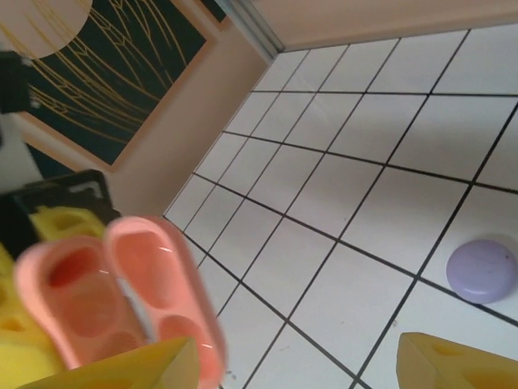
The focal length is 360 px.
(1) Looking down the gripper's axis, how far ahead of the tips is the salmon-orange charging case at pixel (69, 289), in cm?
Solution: 1.7 cm
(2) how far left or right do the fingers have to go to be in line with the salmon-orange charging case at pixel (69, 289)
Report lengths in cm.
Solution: 6.8 cm to the left
